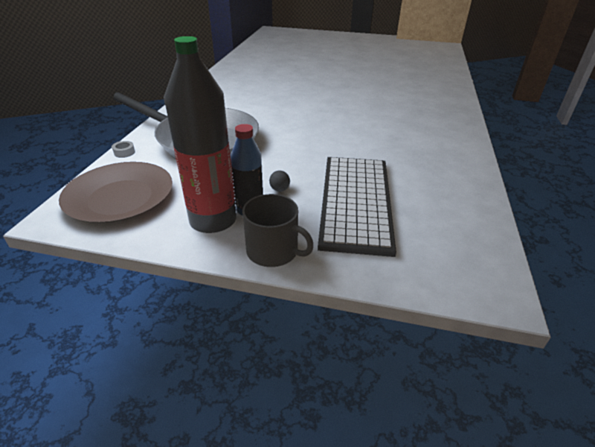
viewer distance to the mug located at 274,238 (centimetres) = 61
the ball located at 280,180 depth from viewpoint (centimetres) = 79
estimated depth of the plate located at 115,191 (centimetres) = 80
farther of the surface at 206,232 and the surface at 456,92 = surface at 456,92
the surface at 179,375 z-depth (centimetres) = 121
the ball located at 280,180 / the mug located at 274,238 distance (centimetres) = 21
